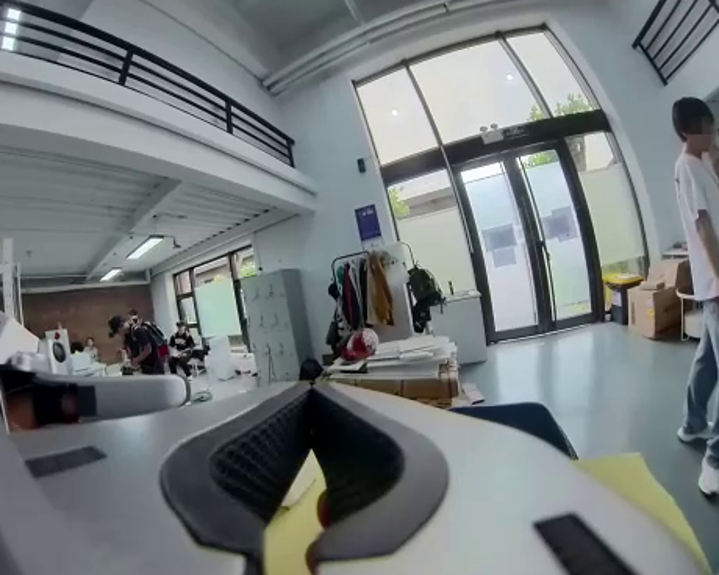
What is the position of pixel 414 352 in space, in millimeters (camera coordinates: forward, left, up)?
(2017, -482, -556)

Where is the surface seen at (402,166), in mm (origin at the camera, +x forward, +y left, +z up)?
(3192, -665, 1737)

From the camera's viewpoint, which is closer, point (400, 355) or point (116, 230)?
point (400, 355)

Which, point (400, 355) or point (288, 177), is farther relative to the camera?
point (288, 177)

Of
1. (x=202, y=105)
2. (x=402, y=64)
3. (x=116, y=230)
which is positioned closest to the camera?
(x=202, y=105)

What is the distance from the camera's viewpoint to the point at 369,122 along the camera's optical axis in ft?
10.765

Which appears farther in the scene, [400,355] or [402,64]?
[402,64]

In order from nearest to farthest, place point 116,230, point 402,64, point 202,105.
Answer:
point 202,105, point 116,230, point 402,64

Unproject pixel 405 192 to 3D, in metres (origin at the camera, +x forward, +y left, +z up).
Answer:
(3.264, -0.691, 1.348)

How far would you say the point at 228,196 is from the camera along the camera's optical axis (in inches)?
106.52

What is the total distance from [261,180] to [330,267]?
156.3 centimetres

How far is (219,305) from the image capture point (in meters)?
4.577

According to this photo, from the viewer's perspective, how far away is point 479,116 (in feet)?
9.094

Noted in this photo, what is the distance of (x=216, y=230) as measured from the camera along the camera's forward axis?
375.1 centimetres

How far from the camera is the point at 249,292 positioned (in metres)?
3.399

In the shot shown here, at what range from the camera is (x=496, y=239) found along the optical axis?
294.4cm

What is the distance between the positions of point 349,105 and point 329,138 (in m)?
0.623

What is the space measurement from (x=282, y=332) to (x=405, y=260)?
1.977 m

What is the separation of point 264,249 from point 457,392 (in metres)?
3.460

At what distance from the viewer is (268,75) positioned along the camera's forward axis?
9.694 feet

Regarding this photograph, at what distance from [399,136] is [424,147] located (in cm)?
42.4

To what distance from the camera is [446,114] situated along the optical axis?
291.5cm

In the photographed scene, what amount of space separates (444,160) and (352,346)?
272.8cm
